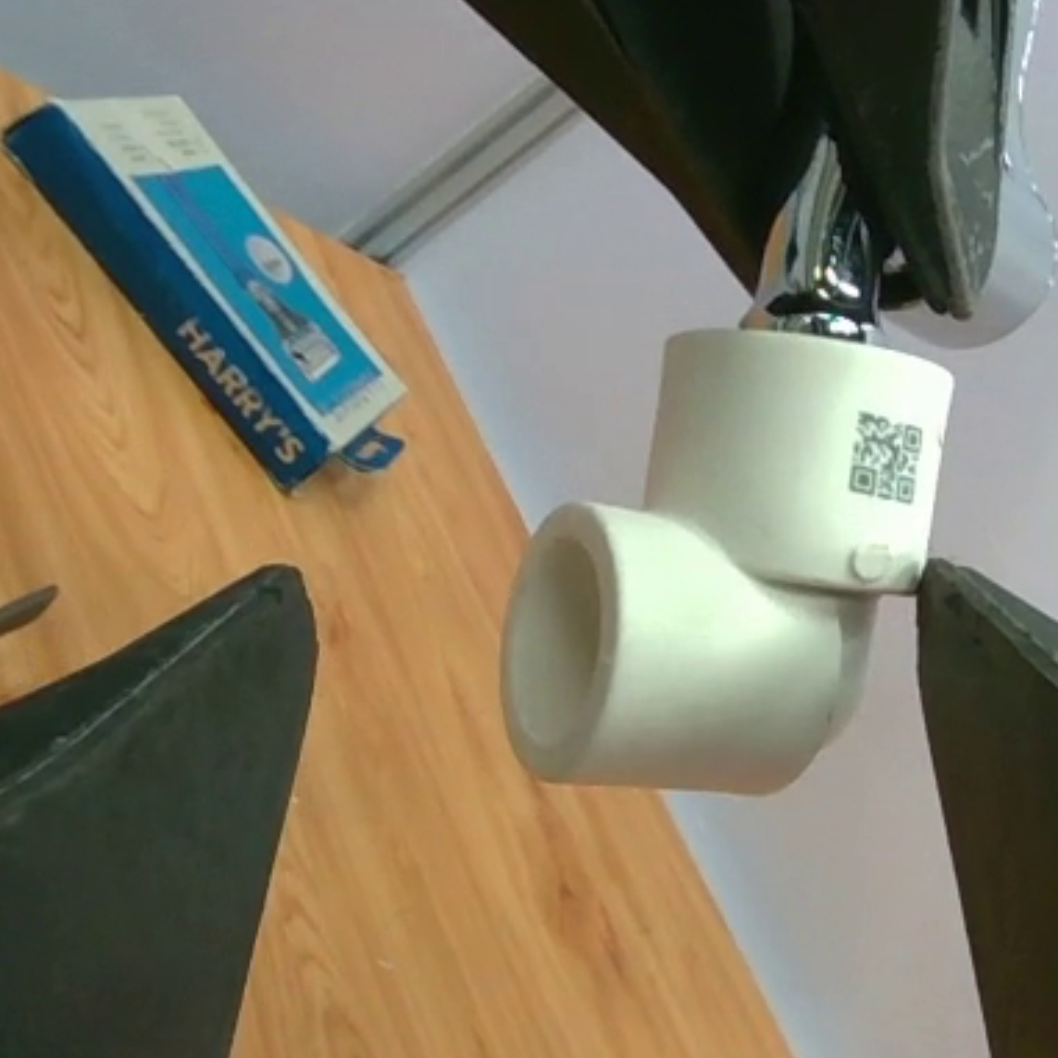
<question>Suppose the picture is shown in a mirror. Does the blue package then appear on the right?</question>
<answer>yes</answer>
<question>In a horizontally flipped copy of this image, which side of the blue package would the white elbow fitting be on, right or left?</question>
<answer>left</answer>
<question>Which side of the image has the white elbow fitting in it, right or left?</question>
<answer>right</answer>
<question>Suppose the image is mirrored top-to-bottom; is the white elbow fitting then positioned higher in it than the blue package?</question>
<answer>yes</answer>
